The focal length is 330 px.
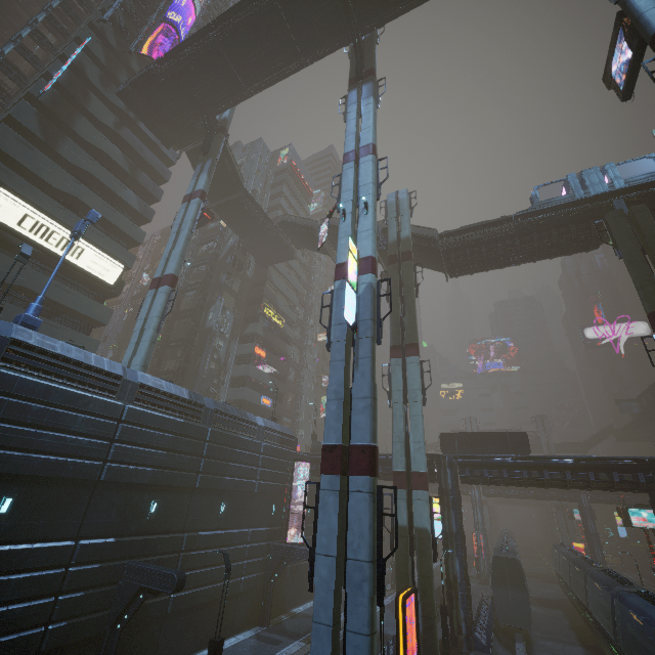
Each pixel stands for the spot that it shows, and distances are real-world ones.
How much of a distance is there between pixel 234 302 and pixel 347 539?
35.8m

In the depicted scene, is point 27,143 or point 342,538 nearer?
point 342,538

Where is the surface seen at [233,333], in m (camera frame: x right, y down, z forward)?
(-12.63, 0.76, 44.19)

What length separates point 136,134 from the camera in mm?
34844

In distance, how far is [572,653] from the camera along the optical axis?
83.5 ft

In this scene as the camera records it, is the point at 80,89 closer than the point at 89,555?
No

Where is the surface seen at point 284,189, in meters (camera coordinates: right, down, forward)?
(-7.49, -23.70, 56.38)

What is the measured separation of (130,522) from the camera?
16.5 m

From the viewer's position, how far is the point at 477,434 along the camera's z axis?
31.9 m

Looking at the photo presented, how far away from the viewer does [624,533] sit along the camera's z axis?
6944cm

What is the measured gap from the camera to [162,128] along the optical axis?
110ft

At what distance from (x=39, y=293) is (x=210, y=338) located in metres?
16.3

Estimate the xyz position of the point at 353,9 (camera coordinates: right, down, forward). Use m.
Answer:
(1.98, -24.08, 24.81)

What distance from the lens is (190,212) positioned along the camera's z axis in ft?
89.0

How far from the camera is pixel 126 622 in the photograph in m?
14.6

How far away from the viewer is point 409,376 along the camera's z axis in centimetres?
2394

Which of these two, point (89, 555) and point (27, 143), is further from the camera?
point (27, 143)

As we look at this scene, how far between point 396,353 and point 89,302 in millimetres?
25396

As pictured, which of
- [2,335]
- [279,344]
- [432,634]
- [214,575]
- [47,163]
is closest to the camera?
[2,335]

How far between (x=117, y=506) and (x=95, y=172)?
28.1 metres

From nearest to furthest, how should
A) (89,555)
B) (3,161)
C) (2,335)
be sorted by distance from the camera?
(2,335) < (89,555) < (3,161)

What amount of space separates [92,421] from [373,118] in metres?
24.0

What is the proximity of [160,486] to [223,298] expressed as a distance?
25527 millimetres
